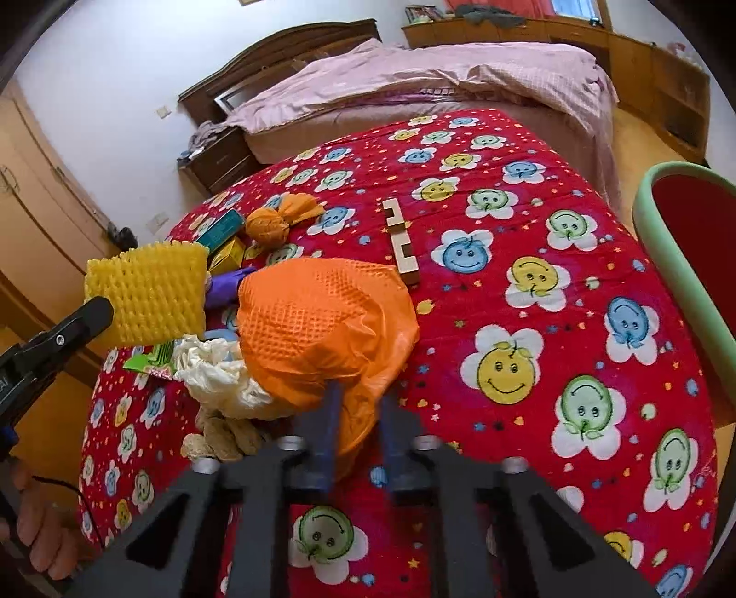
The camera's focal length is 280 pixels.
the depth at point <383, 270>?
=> 14.4 cm
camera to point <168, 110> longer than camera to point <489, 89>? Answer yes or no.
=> Yes
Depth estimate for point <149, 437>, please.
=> 16.0 cm
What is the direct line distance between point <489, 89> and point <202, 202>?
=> 198.2 cm
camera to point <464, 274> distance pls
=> 14.6 cm
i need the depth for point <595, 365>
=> 9.3 cm
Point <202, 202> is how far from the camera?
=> 175.7 cm
